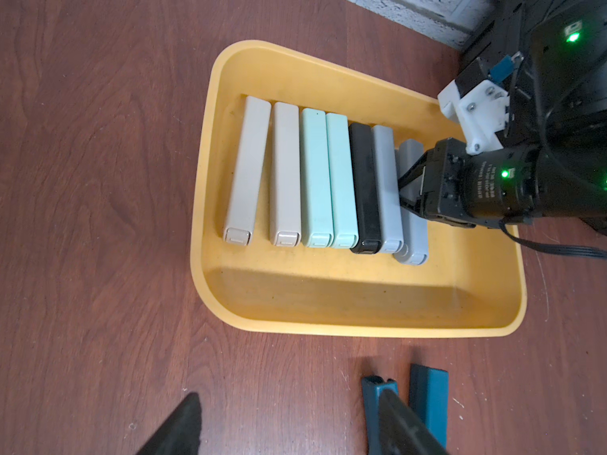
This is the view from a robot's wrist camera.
The side of the gripper that the storage box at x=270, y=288 is on is the left.
The approach-axis offset between the TCP and the storage box is 164mm.
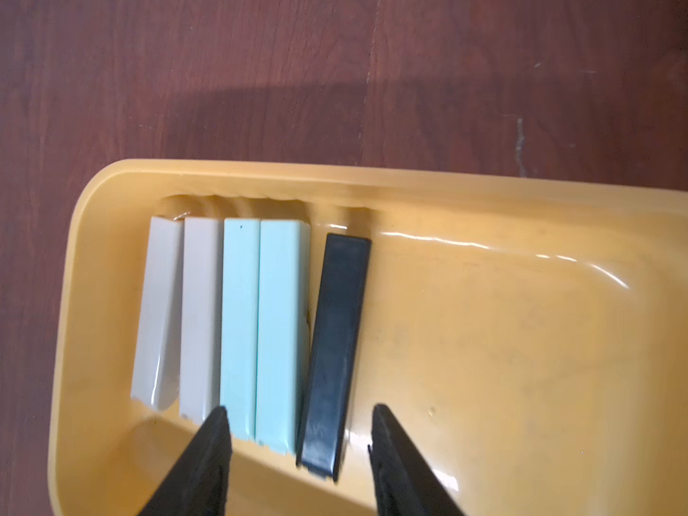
The side of the gripper that the shallow yellow plastic tub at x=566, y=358 is on is the right.
The approach-axis offset between the TCP and the boxed teal bar at x=240, y=228 is 132mm.
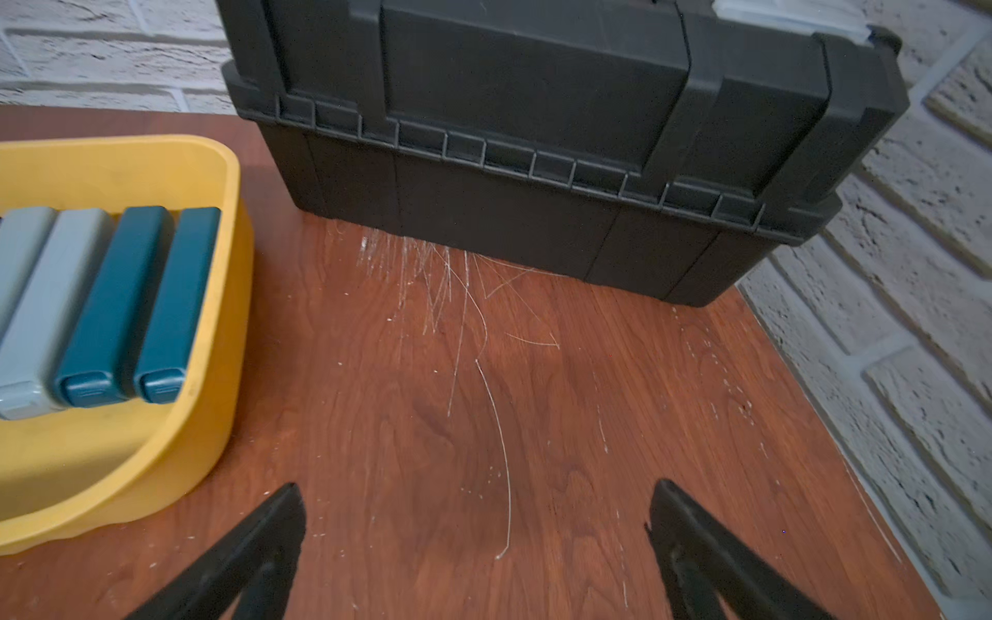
The side of the gripper that the black toolbox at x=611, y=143 is on is the right.
The approach-axis offset between the TCP and the black toolbox is 168mm.
